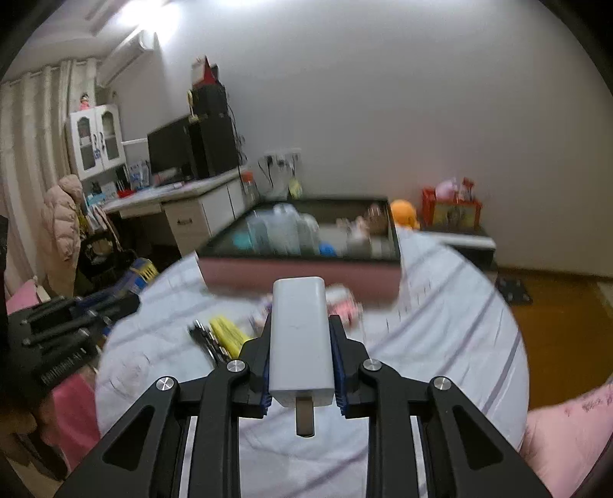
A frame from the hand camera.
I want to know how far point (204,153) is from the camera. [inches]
45.0 inches
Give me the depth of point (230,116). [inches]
50.7 inches
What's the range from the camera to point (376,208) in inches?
16.9 inches
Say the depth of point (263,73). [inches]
43.1 inches
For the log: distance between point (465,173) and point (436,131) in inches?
12.0 inches
